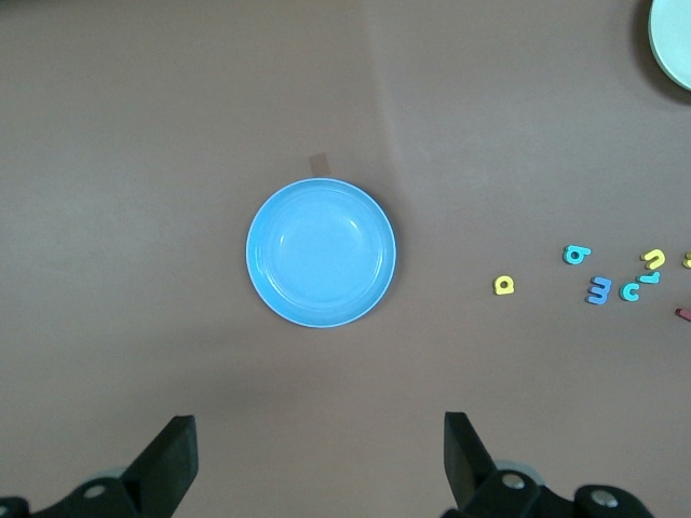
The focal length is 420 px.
- Determine whether the blue plate at pixel (321, 255) is located at a distance greater than 45 cm from the camera.
- Yes
- What's the distance to pixel (205, 30) from the camera position (centimeters)? Round it.
- About 55 cm
- Depth reading at pixel (594, 313) (centimeters)? Round it.
- About 58 cm
- how far apart the blue plate at pixel (321, 255) and pixel (448, 113)
I need it in centimeters. Round it.
- About 26 cm
- Please report the distance between the lens and pixel (448, 113). I need it in centimeters. Round it.
- About 56 cm
- What is the direct line distance between pixel (594, 313) and pixel (410, 294) (centimeters)? Round it.
- About 26 cm
